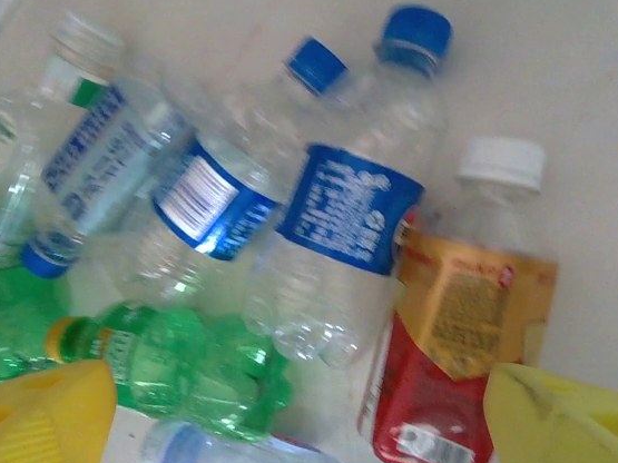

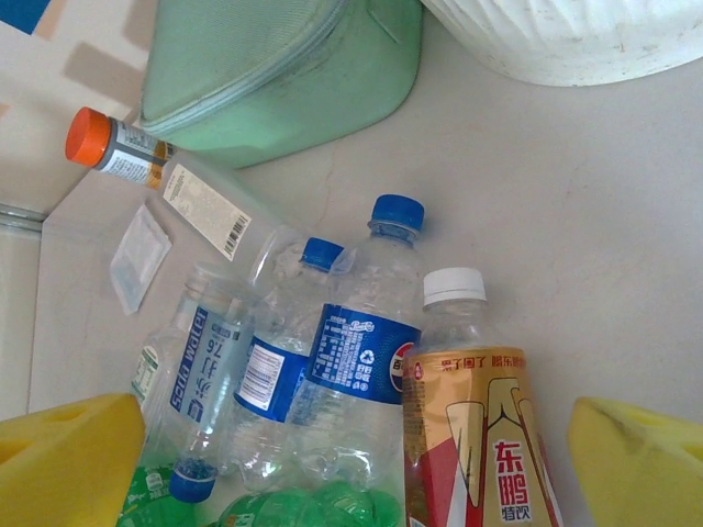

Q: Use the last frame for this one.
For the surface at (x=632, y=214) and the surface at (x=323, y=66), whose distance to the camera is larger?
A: the surface at (x=323, y=66)
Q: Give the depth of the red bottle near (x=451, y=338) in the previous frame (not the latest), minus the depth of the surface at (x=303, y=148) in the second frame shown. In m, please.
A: -0.190 meters
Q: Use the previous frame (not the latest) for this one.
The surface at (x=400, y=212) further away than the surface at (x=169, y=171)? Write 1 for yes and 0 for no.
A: 0
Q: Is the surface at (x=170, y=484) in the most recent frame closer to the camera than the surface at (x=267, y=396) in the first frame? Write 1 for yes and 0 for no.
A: 0
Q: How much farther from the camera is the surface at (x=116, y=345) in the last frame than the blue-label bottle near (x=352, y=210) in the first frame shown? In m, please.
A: 0.324 meters
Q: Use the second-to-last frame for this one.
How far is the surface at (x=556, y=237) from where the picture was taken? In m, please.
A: 0.194 meters
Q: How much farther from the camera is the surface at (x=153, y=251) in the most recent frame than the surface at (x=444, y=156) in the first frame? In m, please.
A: 0.255 meters
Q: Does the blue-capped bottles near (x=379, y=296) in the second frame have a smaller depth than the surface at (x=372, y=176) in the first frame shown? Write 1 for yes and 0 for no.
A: 0
